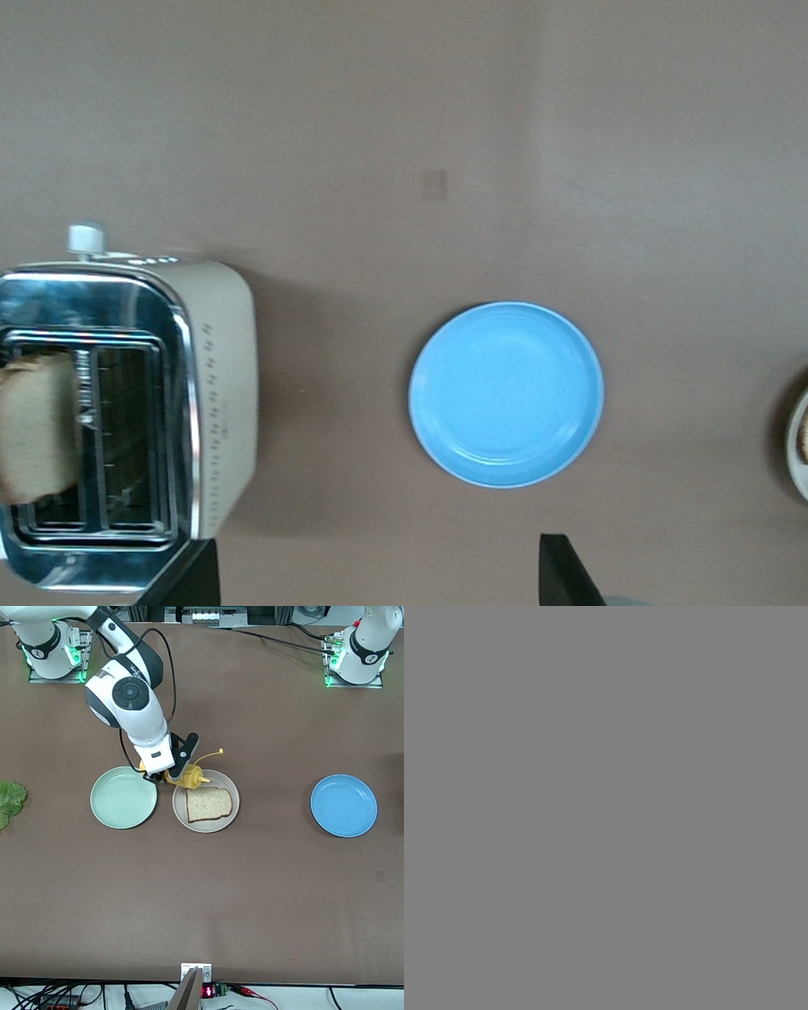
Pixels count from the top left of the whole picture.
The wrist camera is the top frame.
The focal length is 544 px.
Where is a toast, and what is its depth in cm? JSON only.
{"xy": [23, 436], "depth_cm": 35.6}
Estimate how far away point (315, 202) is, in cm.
53.3
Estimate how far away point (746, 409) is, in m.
0.590
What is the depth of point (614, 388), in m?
0.580
